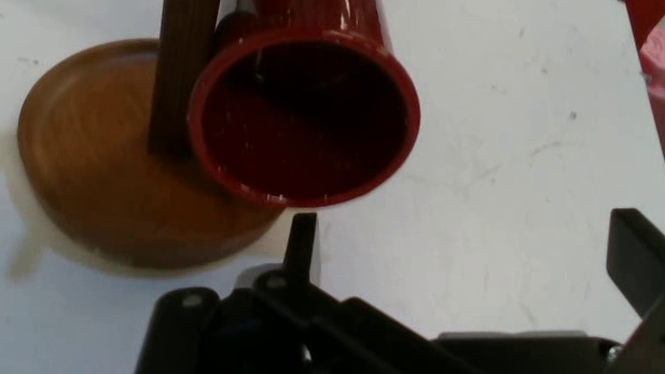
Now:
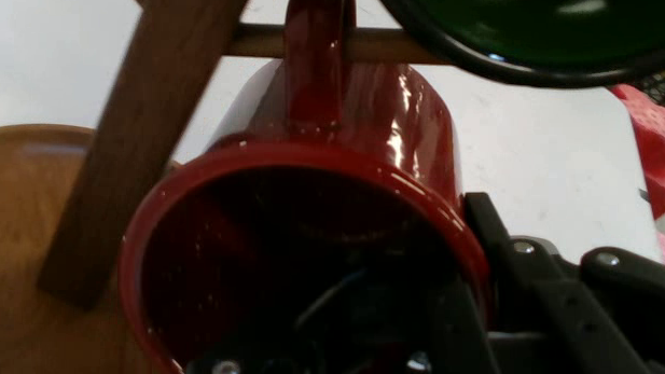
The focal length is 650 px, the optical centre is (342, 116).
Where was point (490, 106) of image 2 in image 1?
out of view
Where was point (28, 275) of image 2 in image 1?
[137, 144]
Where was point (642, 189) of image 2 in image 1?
out of view
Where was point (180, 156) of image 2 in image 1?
hidden
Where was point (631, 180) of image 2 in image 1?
out of view
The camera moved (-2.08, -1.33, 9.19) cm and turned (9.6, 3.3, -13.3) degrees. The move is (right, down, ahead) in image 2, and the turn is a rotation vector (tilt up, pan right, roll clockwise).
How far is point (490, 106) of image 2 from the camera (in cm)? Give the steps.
In image 1: out of view, so can't triangulate
Depth by eye ≈ 56.4 cm
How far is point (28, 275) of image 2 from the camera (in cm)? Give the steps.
In image 1: (137, 144)
Lens distortion: small
Without the rotation = (137, 144) rotated by (-9.6, -3.3, 13.3) degrees = (78, 201)
Shift in y = 201 - 275 = -74 px
Pixels from centre = 201 - 116 = 85 px
Depth = (focal length · move down - pixels from centre · move ahead) / shift = (650 · (-1.33) - 85 · 9.19) / (-74) = (-864.5 - 781.15) / (-74) = -1645.65 / (-74) = 22.2 cm
